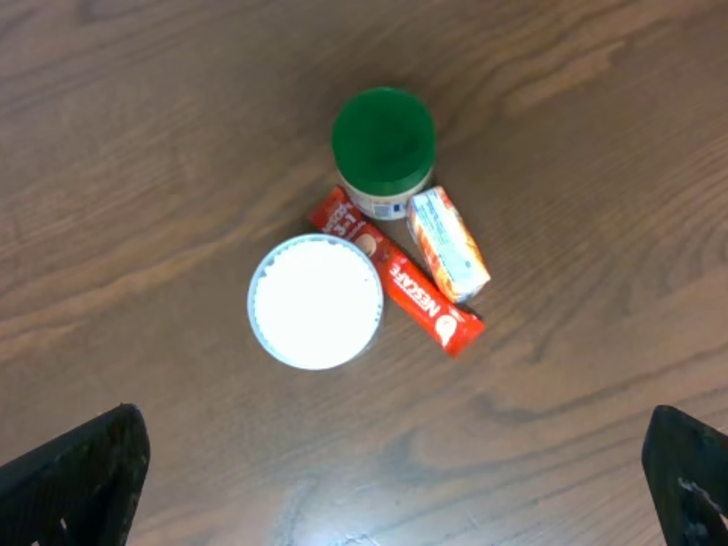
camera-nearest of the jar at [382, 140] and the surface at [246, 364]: jar at [382, 140]
